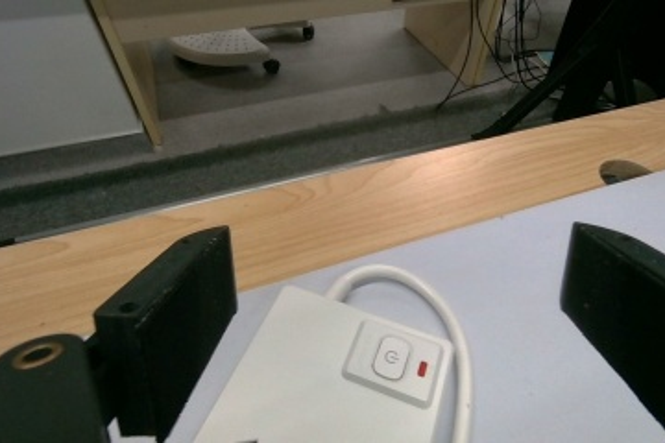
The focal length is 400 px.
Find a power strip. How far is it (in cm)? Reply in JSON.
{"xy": [338, 377], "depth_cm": 16.8}
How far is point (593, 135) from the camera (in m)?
0.362
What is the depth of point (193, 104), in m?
1.464
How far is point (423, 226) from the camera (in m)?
0.287
